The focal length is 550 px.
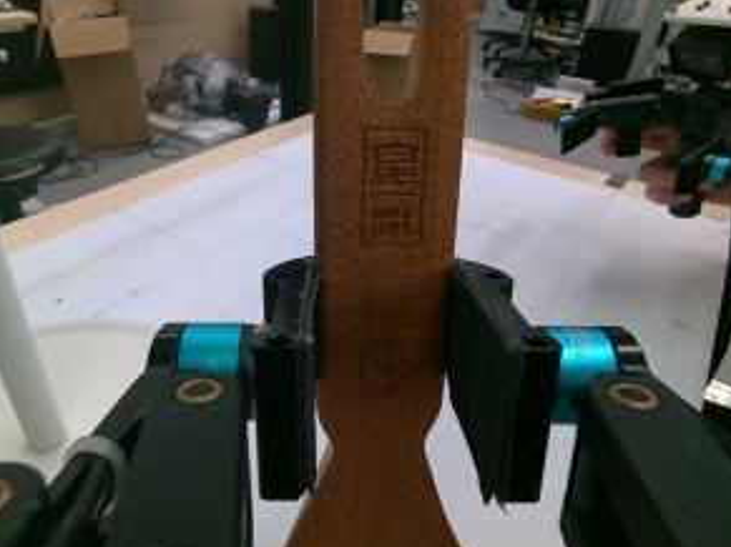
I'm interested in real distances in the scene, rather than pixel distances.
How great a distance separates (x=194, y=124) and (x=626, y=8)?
103.91 inches

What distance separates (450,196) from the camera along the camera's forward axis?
0.096 m

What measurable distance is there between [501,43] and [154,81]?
9.762 ft

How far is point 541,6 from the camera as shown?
3945 mm

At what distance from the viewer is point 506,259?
505mm

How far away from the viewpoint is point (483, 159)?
2.352 feet

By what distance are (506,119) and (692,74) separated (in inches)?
106.84

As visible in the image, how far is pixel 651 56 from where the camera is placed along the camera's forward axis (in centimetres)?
349.1

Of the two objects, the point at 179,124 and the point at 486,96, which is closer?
the point at 179,124

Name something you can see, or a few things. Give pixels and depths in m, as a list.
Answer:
- flat reddish-brown wooden spatula (383, 229): 0.095 m

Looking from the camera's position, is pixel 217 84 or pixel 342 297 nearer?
pixel 342 297

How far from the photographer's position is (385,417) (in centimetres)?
10.1

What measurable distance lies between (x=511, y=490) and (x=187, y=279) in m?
0.392

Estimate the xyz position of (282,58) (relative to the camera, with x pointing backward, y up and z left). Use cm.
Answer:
(-157.8, 62.5, 24.4)

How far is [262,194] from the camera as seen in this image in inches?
22.76

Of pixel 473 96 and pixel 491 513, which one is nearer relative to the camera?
pixel 491 513

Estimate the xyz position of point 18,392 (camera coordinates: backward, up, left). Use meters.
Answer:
(-0.249, -0.057, 0.167)

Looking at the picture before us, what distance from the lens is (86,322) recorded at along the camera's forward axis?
36.1 cm
